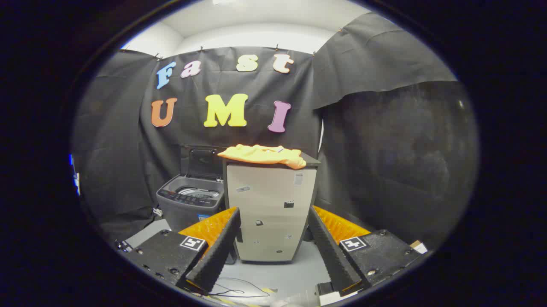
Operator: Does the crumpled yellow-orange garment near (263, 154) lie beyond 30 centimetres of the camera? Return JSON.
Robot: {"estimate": true}
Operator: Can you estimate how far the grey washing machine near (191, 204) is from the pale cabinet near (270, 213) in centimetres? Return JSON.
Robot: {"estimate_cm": 37.0}
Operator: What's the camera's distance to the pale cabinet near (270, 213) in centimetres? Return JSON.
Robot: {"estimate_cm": 55.2}
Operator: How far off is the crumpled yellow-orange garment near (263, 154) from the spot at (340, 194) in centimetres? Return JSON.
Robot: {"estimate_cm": 69.0}
